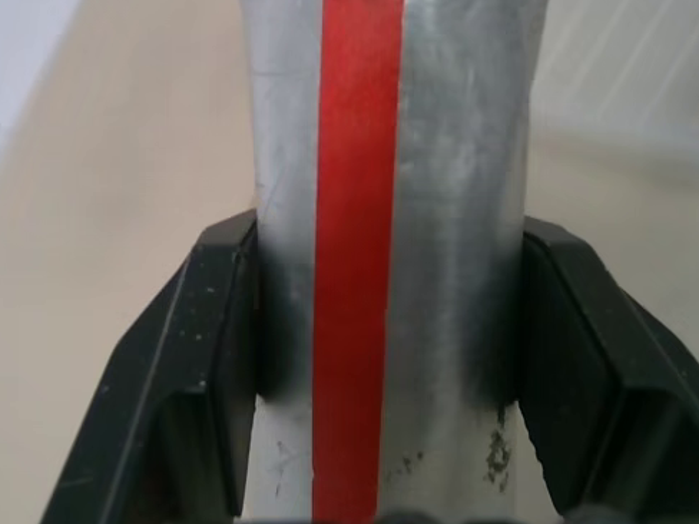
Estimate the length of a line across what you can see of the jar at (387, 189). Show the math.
Physical span ≈ 3.6 cm
Edge pixels: (257, 189), (523, 189)
Span in pixels = 523 - 257 = 266 px
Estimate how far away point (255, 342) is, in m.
0.080
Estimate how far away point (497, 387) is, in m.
0.078
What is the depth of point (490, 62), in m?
0.067
